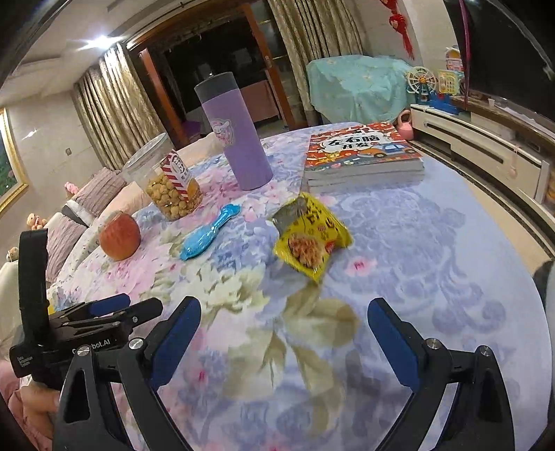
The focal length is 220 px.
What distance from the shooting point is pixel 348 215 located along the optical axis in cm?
22.2

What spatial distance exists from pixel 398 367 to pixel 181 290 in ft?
0.696

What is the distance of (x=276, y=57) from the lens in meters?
1.951

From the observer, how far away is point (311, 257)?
6.67 inches

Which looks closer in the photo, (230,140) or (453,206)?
(453,206)

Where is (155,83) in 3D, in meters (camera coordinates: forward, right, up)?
(1.867, -1.477, 1.740)

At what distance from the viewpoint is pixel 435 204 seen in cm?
18.5

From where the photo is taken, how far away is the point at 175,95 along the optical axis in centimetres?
270.4

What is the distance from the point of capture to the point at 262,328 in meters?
0.147

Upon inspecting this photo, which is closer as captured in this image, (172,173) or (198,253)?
(198,253)

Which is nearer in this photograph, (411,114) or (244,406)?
(244,406)

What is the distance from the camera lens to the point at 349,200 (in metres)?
0.240

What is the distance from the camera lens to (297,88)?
2.167 meters

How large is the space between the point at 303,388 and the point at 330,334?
4.1 cm

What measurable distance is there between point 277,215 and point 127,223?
1.022 ft

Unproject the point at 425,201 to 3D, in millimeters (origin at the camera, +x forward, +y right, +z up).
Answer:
(194, 161, 28)

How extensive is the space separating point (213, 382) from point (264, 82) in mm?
3718

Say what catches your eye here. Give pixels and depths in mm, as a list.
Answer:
- purple flask (240, 145): 305 mm
- floral tabletop (435, 264): 133 mm
- yellow snack wrapper (310, 239): 165 mm
